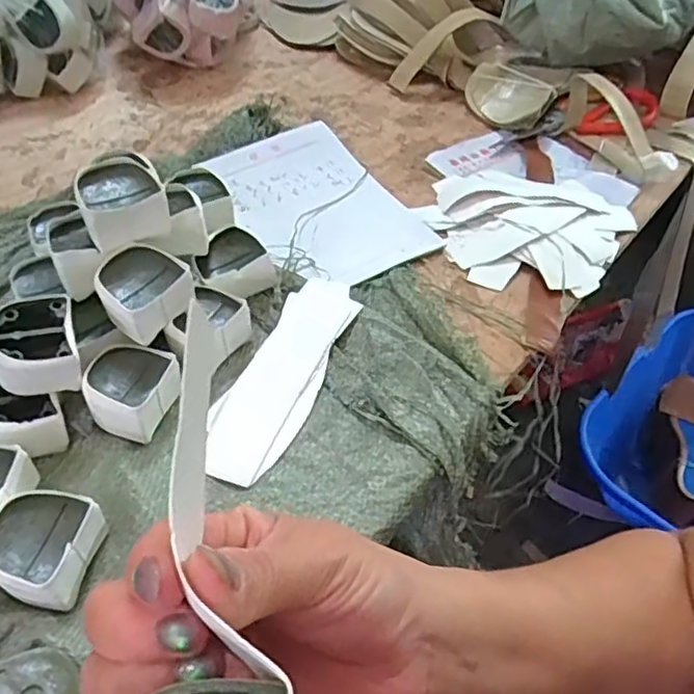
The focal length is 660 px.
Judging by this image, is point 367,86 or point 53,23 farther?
point 367,86

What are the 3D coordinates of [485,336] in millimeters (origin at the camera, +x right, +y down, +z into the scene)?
(95, -7, 448)

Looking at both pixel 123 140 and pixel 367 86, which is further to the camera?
pixel 367 86

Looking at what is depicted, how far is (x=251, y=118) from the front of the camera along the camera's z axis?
57.1 cm

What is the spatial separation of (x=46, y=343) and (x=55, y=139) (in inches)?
12.36

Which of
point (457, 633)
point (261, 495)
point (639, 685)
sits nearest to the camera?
point (457, 633)

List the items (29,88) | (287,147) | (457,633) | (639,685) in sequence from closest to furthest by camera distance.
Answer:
(457,633)
(639,685)
(287,147)
(29,88)

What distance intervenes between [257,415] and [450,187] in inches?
10.82

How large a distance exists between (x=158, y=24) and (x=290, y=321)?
0.369 m

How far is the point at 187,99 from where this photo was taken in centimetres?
64.1

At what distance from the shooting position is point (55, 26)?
0.589 meters

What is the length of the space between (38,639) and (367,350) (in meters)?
0.235

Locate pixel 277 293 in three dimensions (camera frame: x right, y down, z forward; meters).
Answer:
(-0.047, -0.036, 0.446)

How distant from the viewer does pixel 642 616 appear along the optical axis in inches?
12.02

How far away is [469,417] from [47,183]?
0.394 meters

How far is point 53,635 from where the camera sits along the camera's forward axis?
0.294 m

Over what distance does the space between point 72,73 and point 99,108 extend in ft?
0.136

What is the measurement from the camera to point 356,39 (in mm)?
686

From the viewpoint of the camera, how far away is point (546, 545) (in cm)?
109.9

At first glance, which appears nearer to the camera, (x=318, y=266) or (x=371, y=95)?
(x=318, y=266)

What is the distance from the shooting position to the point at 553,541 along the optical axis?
1097 mm

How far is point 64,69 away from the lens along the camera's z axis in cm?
61.8

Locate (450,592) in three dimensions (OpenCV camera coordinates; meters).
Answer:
(0.039, 0.093, 0.248)
